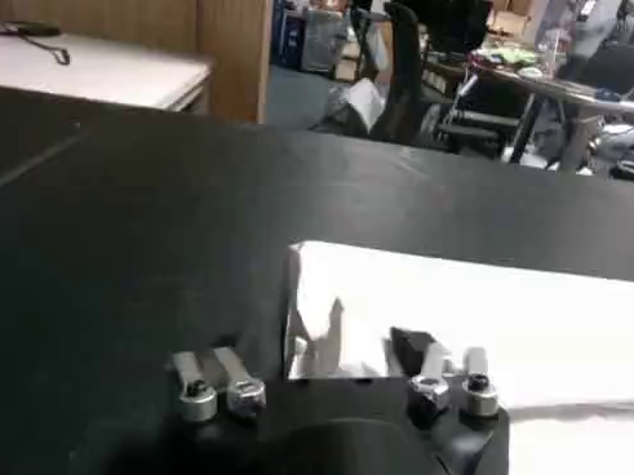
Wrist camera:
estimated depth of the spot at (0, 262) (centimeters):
24.8
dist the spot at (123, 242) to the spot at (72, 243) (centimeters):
3.1
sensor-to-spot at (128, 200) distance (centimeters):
33.2
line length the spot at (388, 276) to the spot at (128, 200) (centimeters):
20.9
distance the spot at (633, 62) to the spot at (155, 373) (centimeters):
208.1
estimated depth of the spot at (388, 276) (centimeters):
28.2
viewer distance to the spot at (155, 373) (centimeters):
19.9
